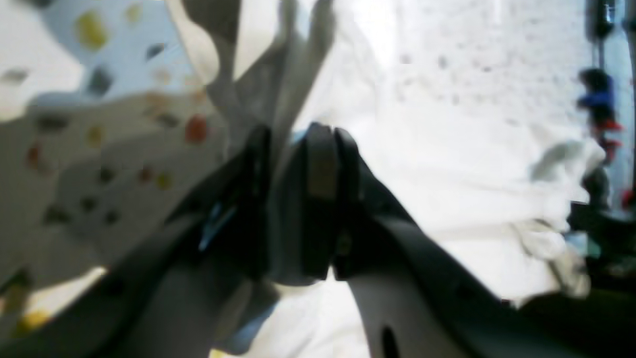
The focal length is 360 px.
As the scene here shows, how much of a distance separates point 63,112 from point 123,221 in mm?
53

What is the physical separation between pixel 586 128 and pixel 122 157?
64.7cm

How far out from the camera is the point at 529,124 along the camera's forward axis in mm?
432

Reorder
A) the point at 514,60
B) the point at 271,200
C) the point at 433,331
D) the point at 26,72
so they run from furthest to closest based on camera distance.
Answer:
1. the point at 514,60
2. the point at 26,72
3. the point at 271,200
4. the point at 433,331

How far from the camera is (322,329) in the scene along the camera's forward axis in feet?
0.76

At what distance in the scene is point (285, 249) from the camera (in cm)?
10.0

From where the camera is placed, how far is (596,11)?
0.59 m

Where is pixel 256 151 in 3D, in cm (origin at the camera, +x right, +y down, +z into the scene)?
(-1.8, -0.8, 10.4)

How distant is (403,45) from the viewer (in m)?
0.28

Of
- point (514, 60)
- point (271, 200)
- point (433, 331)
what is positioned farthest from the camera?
point (514, 60)

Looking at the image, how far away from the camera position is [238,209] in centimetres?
9.0

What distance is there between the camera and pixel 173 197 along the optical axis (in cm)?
17.2

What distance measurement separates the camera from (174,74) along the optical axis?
17.2cm

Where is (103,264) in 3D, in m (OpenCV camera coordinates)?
(-0.095, 0.038, 0.153)

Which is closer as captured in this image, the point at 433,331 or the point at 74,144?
the point at 433,331

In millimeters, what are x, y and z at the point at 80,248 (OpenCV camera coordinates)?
(-102, 30, 147)

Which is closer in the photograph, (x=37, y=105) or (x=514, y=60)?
(x=37, y=105)

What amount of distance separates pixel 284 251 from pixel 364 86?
0.584 ft

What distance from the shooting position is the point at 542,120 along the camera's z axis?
0.46 metres

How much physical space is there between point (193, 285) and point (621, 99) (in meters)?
0.84

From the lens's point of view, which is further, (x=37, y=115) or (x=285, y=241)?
(x=37, y=115)

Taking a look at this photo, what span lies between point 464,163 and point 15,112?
320 mm

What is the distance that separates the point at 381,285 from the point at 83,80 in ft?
0.48
